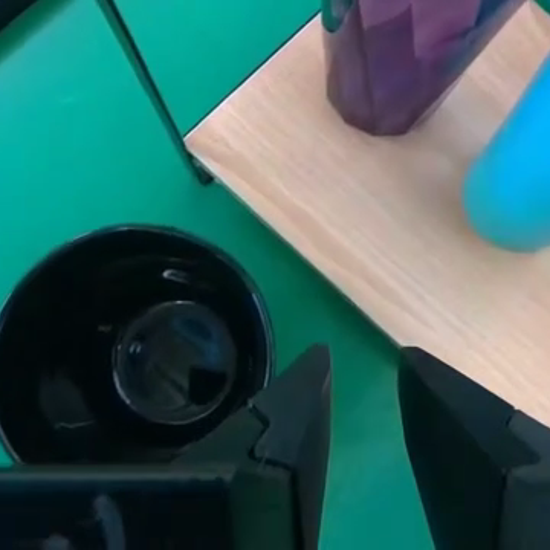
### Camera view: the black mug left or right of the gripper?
From what I can see, left.

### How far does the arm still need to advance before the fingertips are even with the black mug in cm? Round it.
14cm from the fingertips.

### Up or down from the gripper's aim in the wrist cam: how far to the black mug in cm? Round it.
Move 8cm down.

